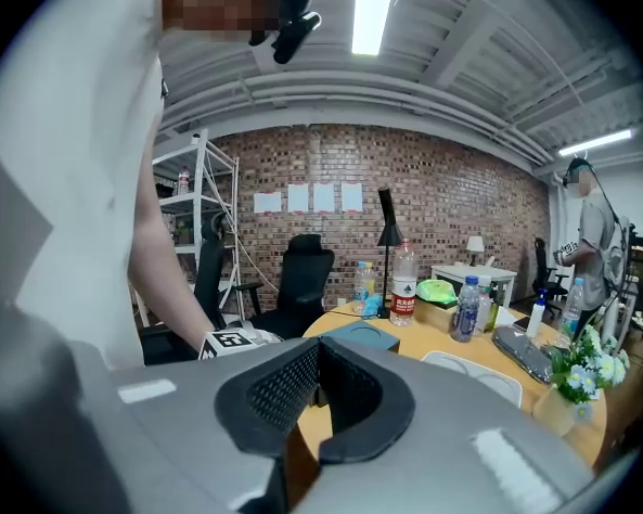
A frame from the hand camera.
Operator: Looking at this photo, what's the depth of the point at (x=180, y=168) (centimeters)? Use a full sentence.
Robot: The camera is separated from the point at (x=180, y=168) by 123 centimeters.
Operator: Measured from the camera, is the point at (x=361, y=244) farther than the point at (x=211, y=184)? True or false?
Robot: True.
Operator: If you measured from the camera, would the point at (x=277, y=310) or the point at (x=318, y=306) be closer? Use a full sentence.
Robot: From the camera's viewpoint, the closer of the point at (x=277, y=310) and the point at (x=318, y=306) is the point at (x=318, y=306).
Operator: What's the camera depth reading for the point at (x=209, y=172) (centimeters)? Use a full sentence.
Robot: The distance between the lens and the point at (x=209, y=172) is 134 centimeters.
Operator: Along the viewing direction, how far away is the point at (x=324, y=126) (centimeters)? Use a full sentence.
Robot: The distance from the camera to the point at (x=324, y=126) is 153 centimeters.
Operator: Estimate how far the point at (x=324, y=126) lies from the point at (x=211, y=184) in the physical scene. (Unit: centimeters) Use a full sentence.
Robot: The estimated distance from the point at (x=324, y=126) to the point at (x=211, y=184) is 132 centimeters.
